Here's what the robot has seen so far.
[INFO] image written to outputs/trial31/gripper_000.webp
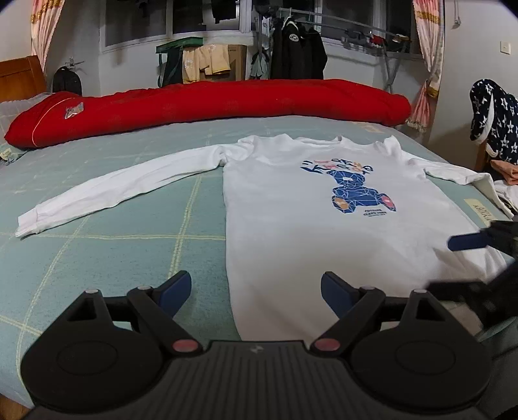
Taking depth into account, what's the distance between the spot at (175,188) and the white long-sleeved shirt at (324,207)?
They're about 0.211 m apart.

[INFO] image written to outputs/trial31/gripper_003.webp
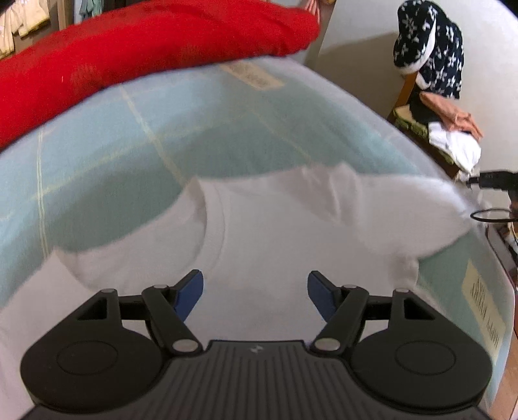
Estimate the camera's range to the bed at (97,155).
About 0.229 m from the camera.

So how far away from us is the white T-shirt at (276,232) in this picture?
Approximately 0.202 m.

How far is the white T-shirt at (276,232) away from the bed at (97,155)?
The distance is about 0.219 m.

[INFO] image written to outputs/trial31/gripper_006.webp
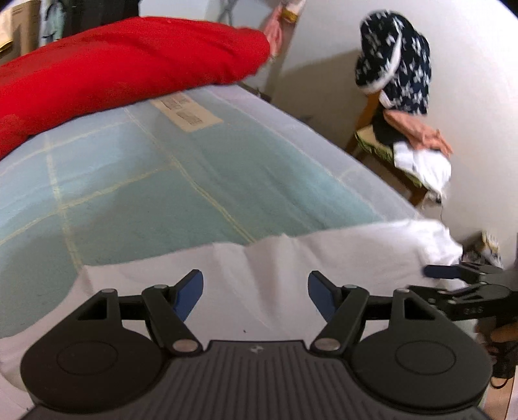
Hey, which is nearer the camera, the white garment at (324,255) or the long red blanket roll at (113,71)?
The white garment is closer.

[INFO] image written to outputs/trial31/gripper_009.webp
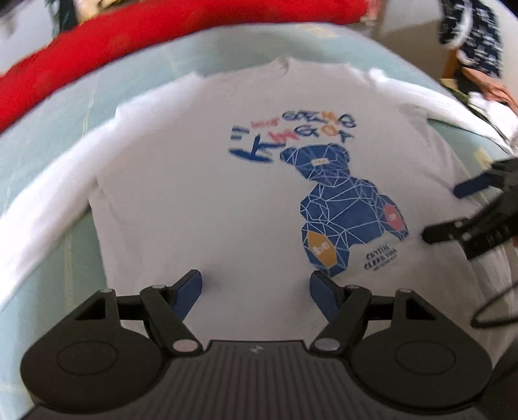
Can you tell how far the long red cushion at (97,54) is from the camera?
Maybe 0.346 m.

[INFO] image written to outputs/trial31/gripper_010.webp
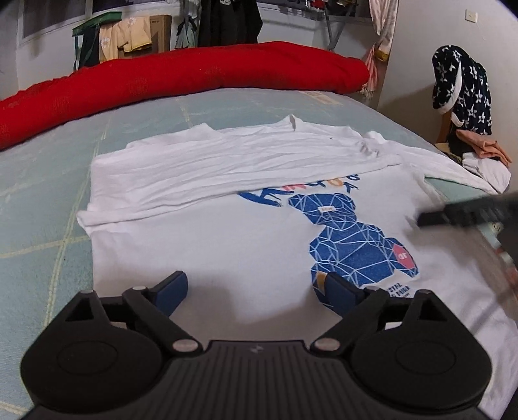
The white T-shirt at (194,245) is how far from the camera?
Roughly 0.170 m from the viewpoint.

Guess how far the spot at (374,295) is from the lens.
About 0.088 m from the camera.

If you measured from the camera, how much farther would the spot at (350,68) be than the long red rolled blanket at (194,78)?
The gap is 0.179 m.

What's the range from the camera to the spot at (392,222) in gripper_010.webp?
0.209 m, roughly.

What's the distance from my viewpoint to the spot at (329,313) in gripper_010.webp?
0.137 m from the camera.

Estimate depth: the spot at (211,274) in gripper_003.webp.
Estimated at 0.170 m.

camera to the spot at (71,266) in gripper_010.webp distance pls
Roughly 0.143 m from the viewpoint.

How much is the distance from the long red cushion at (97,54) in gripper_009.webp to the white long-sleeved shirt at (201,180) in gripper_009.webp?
Just about 0.465 m.

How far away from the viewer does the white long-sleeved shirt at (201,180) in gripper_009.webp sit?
That's 0.199 m.

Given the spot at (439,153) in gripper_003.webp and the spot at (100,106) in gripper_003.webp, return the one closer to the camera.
The closer one is the spot at (100,106) in gripper_003.webp.

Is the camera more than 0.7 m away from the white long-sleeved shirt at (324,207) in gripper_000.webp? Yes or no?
No

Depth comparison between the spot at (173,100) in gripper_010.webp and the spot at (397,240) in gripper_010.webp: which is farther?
The spot at (173,100) in gripper_010.webp is the farther one.

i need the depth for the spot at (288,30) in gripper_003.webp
Depth: 0.449 m.

